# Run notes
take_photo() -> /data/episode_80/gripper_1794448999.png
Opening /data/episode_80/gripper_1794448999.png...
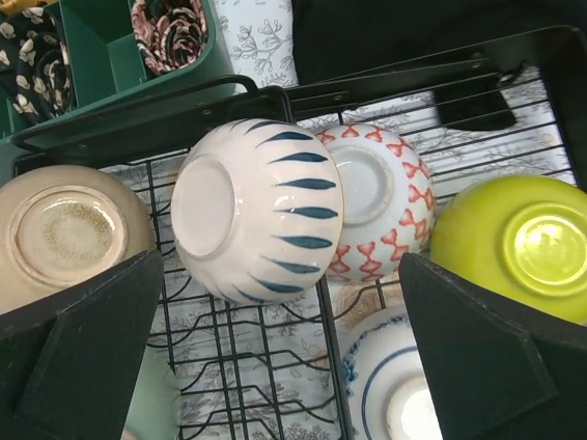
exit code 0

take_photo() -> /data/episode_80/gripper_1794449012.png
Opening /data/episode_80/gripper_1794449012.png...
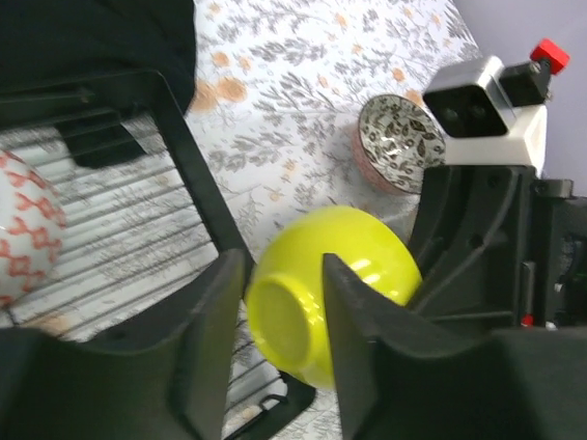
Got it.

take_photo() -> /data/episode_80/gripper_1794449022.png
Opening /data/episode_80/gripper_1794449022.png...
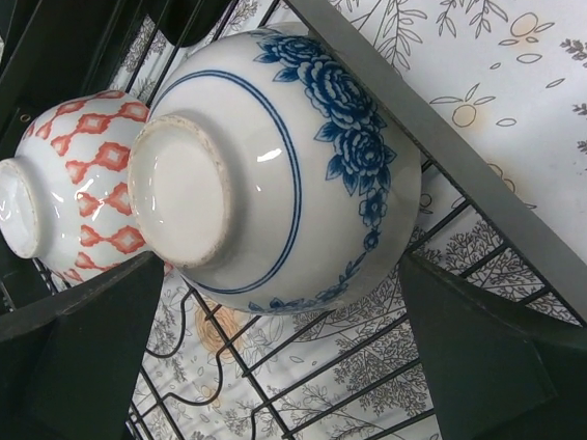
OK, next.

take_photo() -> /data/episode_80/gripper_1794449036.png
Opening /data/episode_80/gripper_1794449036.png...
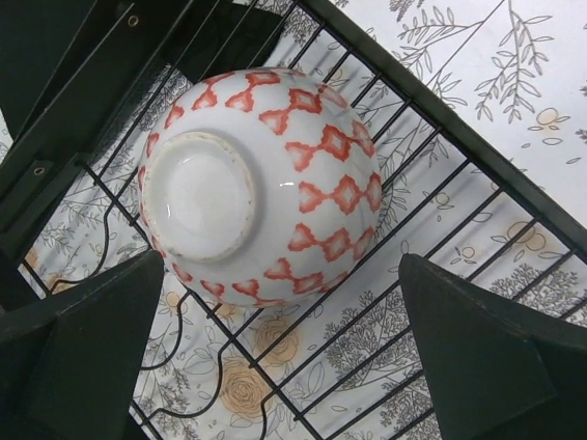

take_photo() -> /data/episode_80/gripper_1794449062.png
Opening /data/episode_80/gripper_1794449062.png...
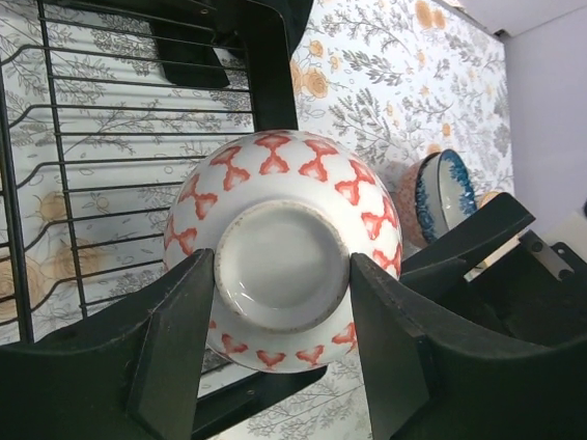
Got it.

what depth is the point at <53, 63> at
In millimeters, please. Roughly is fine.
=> 261 mm
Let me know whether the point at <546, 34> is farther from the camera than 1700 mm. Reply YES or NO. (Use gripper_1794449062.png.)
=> NO
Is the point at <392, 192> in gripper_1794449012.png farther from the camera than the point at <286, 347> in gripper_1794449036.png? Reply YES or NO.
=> YES
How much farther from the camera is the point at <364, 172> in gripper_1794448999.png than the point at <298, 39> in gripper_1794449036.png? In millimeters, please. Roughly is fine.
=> 38 mm
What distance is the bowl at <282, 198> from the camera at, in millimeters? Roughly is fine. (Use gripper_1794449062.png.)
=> 149 mm
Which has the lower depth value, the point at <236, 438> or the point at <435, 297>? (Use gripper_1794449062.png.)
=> the point at <435, 297>
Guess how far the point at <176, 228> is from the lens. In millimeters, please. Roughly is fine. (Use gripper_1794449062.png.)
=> 161 mm
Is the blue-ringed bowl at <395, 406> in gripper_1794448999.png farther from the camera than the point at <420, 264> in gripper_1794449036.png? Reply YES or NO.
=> YES
